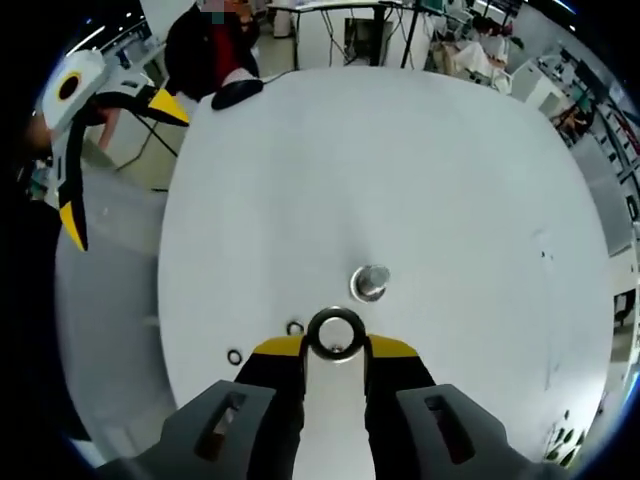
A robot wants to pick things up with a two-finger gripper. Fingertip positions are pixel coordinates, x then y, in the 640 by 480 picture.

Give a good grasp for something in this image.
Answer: [[356, 263], [384, 300]]

